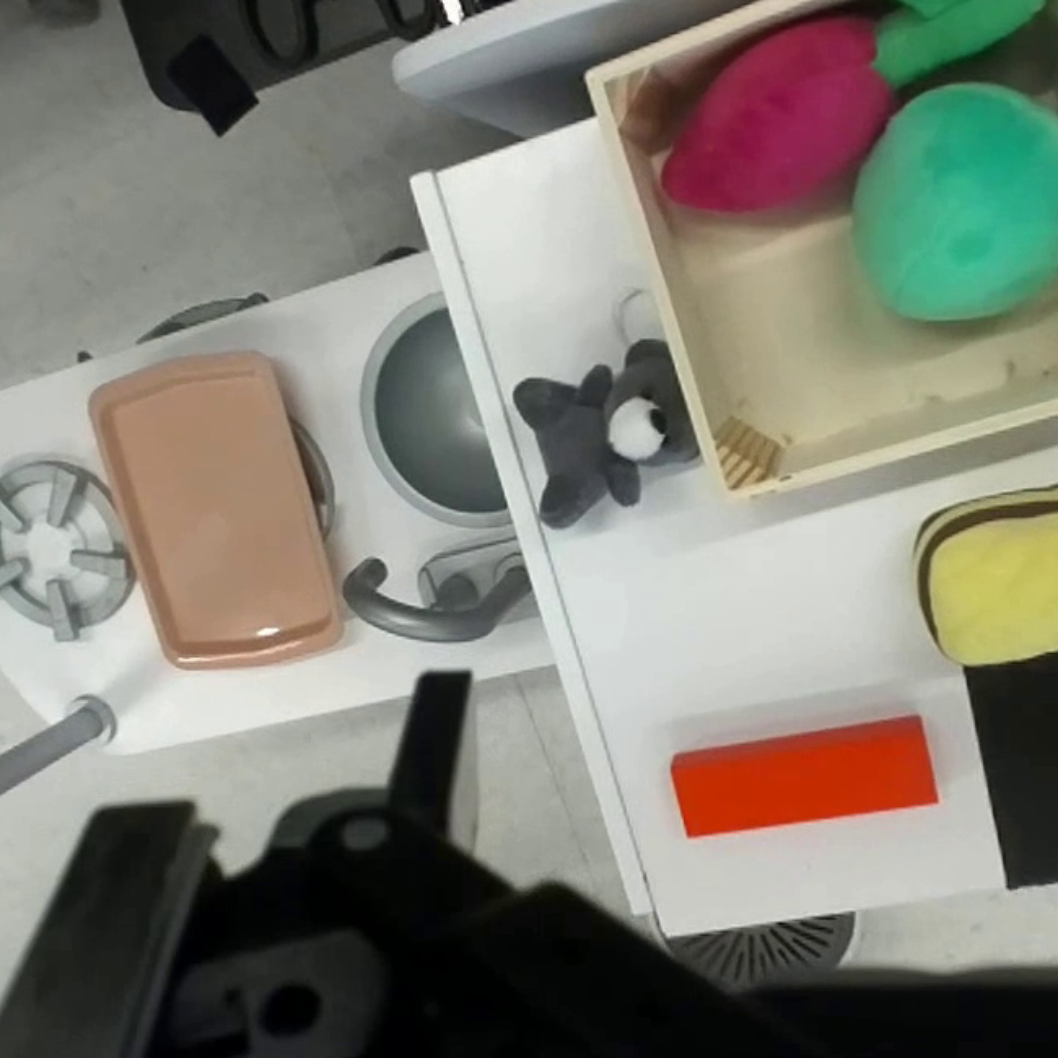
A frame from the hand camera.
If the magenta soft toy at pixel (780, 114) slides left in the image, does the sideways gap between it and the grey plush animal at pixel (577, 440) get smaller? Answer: yes
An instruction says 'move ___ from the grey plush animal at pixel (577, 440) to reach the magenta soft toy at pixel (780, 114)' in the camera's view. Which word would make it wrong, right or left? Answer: left
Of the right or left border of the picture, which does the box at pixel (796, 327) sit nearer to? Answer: right
